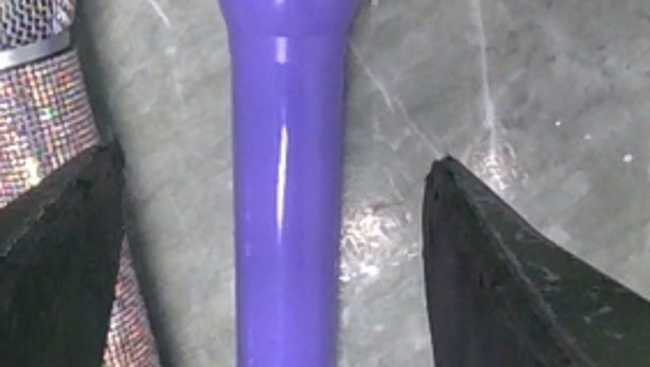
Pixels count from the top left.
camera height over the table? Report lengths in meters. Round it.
0.33
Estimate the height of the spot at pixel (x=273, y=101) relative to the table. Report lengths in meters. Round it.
0.04
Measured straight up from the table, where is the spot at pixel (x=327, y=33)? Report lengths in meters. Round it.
0.04
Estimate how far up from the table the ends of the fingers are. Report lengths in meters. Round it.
0.19
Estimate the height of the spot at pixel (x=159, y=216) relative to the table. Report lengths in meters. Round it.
0.00
